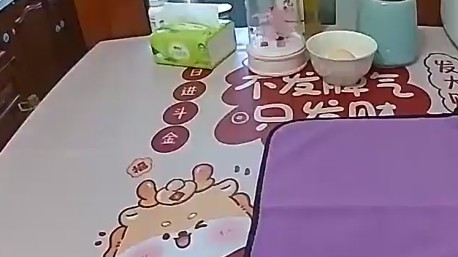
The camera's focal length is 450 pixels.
The location of the teal kettle near <388, 17>: how do I move the white bowl near <340, 53> there, using the camera's left/right, up/down and forward/back?
8.0cm right, 5.9cm up, 2.9cm back.
Is the white bowl near <340, 53> skinnier than 24cm? Yes or no?
Yes.
